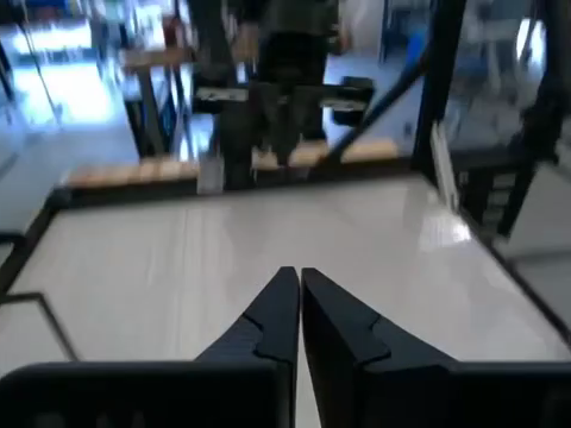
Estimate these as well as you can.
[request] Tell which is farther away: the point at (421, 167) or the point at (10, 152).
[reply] the point at (10, 152)
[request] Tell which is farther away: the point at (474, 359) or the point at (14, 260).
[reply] the point at (14, 260)
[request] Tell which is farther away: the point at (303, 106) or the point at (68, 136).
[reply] the point at (68, 136)
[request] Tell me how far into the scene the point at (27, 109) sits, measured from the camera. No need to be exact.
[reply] 3509 millimeters
